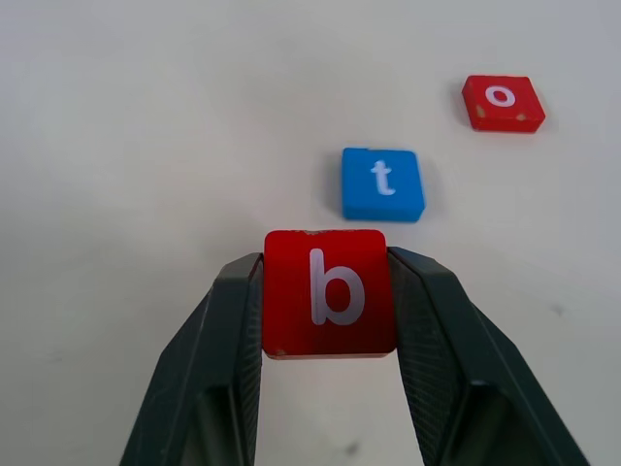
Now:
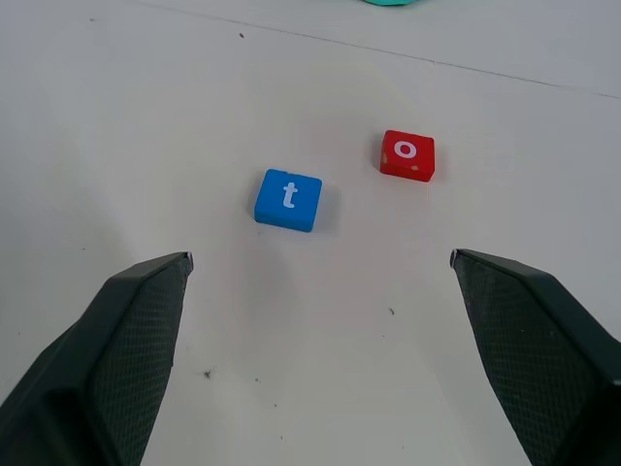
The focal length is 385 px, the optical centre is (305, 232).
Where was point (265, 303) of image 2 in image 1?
hidden
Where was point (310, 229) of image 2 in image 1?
[417, 218]
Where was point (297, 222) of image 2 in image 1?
[402, 212]
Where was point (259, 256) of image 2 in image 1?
hidden
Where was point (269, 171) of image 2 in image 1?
[345, 151]
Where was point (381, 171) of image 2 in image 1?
[474, 127]
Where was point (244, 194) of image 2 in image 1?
[317, 186]
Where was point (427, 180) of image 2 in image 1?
[534, 130]
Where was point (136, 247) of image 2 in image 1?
[198, 284]
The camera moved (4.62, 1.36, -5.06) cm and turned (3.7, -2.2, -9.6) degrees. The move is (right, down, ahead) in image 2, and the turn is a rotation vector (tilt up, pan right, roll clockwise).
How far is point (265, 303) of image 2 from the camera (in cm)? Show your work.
Match in image 1: hidden, so can't triangulate
Estimated depth ≈ 17.3 cm
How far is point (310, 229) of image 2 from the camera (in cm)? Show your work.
Match in image 1: (417, 218)
Lens distortion: small
Without the rotation = (417, 218) rotated by (-3.7, 2.2, 9.6) degrees = (432, 263)
Shift in x = 432 - 310 = 122 px
Pixels from centre = 432 - 305 = 127 px
Depth = (focal length * move right - pixels from centre * move ahead) / shift = (385 * 4.62 - 127 * (-5.06)) / 122 = (1778.7 - (-642.62)) / 122 = 2421.32 / 122 = 19.8 cm
